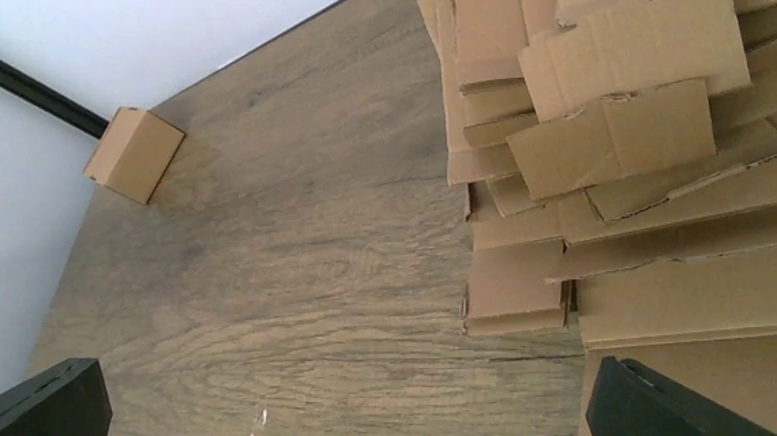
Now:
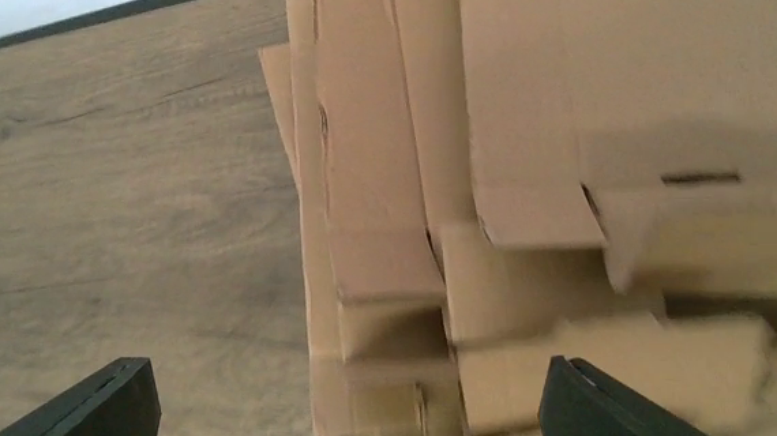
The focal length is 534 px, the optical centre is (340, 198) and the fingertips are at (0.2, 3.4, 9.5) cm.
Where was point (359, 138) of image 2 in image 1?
[477, 7]
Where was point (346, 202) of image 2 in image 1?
[468, 44]
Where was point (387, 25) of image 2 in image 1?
out of view
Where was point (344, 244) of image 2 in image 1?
[465, 64]
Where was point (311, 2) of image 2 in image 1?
out of view
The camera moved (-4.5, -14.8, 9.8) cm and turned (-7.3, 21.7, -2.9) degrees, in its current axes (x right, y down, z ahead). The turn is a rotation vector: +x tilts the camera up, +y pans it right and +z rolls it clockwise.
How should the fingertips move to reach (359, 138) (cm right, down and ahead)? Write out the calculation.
Same point in image 1: (477, 7)
Lens distortion: small
Corrected for the turn = (477, 7) rotated by (7.3, -21.7, 2.9) degrees = (285, -65)
Shift in y = -65 - 138 = -203 px
Pixels from centre = -65 - 198 = -263 px
Depth = (focal length * move down - pixels from centre * move ahead) / shift = (534 * (-14.8) - (-263) * 9.8) / (-203) = (-7903.2 - (-2577.4)) / (-203) = -5325.8 / (-203) = 26.2 cm
Right of the camera = (x - centre x) * depth / focal length = (359 - 340) * 26.2 / 534 = 0.9 cm
Down from the camera = (y - centre y) * depth / focal length = (138 - 198) * 26.2 / 534 = -2.9 cm
Offset = (right, down, depth) - fingertips = (0.9, -2.9, 26.2) - (0.2, 3.4, 9.5) = (0.7, -6.3, 16.7) cm
Between the fingers? no
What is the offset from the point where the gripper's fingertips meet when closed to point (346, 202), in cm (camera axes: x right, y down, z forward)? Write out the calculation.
Same point in image 1: (468, 44)
Lens distortion: small
Corrected for the turn = (468, 44) rotated by (7.3, -21.7, 2.9) degrees = (273, -28)
Shift in y = -28 - 202 = -230 px
Pixels from centre = -28 - 198 = -226 px
Depth = (focal length * move down - pixels from centre * move ahead) / shift = (534 * (-14.8) - (-226) * 9.8) / (-230) = (-7903.2 - (-2214.8)) / (-230) = -5688.4 / (-230) = 24.7 cm
Right of the camera = (x - centre x) * depth / focal length = (346 - 340) * 24.7 / 534 = 0.3 cm
Down from the camera = (y - centre y) * depth / focal length = (202 - 198) * 24.7 / 534 = 0.2 cm
Offset = (right, down, depth) - fingertips = (0.3, 0.2, 24.7) - (0.2, 3.4, 9.5) = (0.1, -3.2, 15.2) cm
Between the fingers? no
